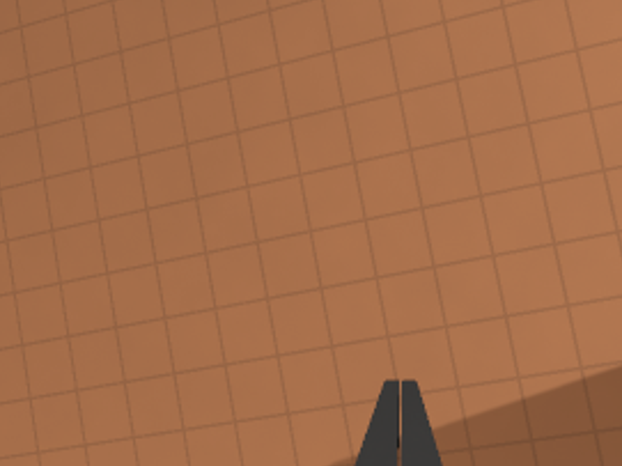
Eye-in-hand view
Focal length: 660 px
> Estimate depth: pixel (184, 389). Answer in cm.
33.6 cm
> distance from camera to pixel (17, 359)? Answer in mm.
367 mm
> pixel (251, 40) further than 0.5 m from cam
No
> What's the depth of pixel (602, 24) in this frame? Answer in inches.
10.5 in
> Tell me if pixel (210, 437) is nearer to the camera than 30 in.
Yes
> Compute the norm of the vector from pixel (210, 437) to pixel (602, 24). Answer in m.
0.263 m
